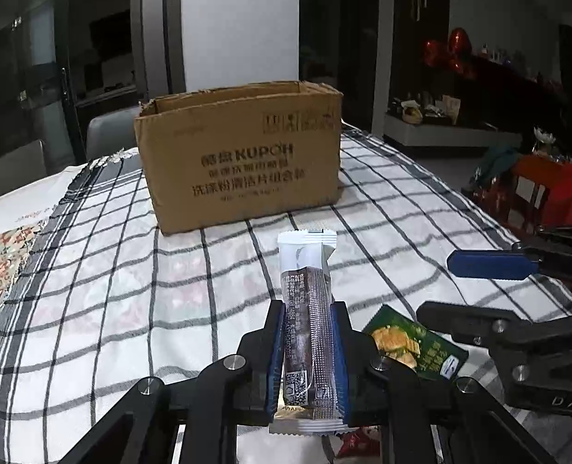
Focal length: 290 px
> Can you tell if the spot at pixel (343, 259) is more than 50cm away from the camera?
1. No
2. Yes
1
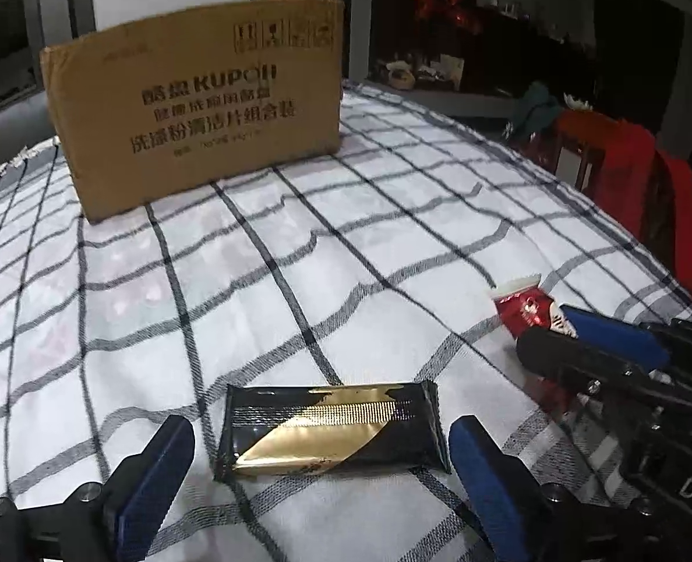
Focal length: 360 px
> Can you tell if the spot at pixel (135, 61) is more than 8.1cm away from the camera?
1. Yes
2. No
1
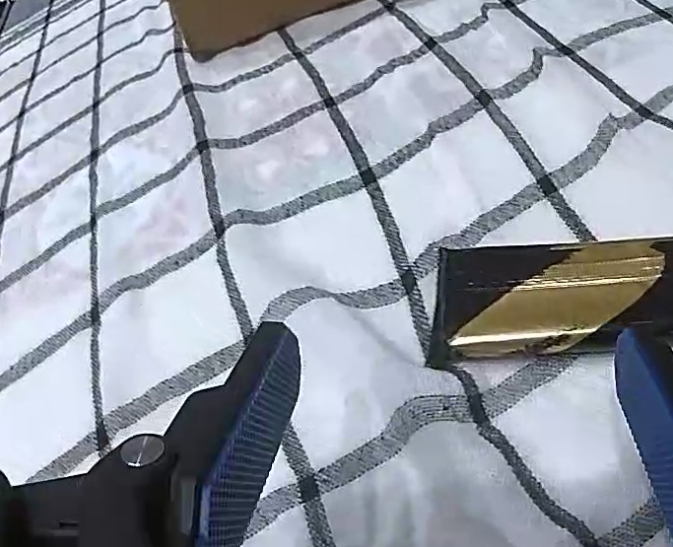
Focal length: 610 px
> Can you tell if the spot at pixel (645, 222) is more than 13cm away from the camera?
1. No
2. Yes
2
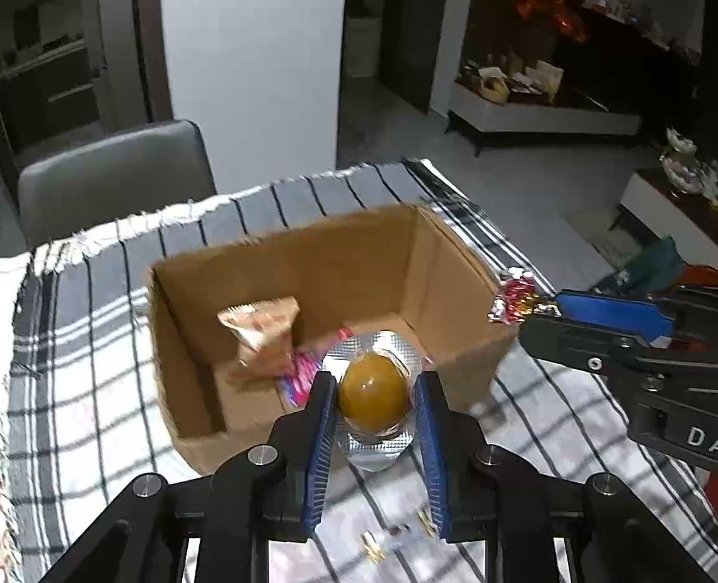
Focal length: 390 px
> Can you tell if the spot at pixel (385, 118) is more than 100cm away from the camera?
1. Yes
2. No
1
